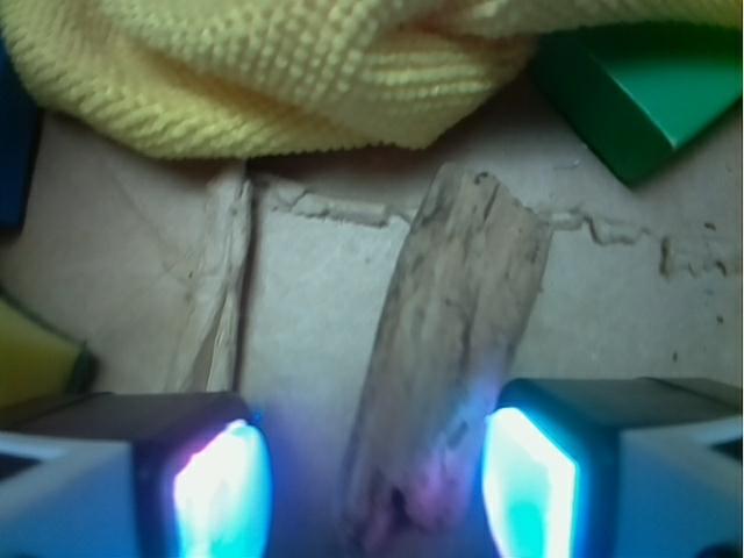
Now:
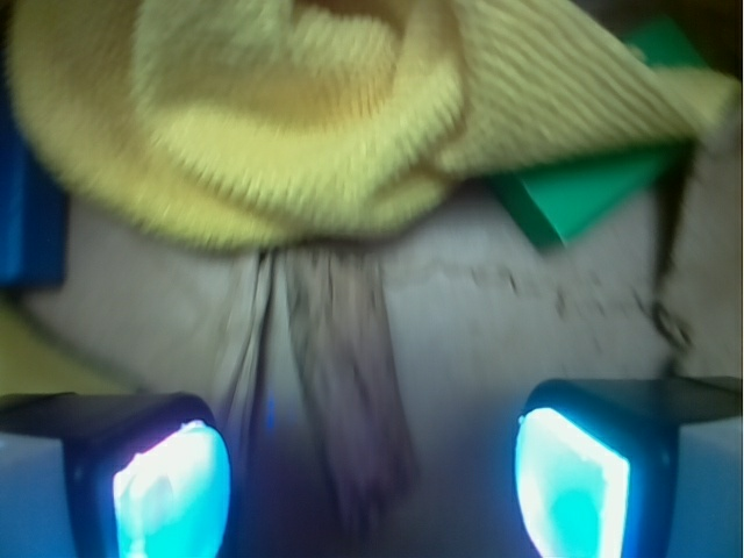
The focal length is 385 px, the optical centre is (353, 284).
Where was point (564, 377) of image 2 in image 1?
[673, 364]
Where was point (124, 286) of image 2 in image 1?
[86, 226]
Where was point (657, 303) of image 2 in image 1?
out of view
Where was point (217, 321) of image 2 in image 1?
[187, 268]
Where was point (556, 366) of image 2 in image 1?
[660, 348]
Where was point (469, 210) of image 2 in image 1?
[525, 131]
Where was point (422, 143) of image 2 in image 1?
out of view
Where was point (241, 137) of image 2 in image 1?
out of view
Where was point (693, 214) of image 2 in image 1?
out of view
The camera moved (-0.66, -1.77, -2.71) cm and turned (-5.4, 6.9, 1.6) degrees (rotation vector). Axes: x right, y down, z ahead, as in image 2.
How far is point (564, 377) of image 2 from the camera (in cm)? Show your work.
Same point in image 1: (673, 364)
Lens distortion: too large to triangulate
Depth by eye: about 9.6 cm
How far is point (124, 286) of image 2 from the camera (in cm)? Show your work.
Same point in image 1: (86, 226)
Lens distortion: too large to triangulate
Depth by eye: about 9.5 cm
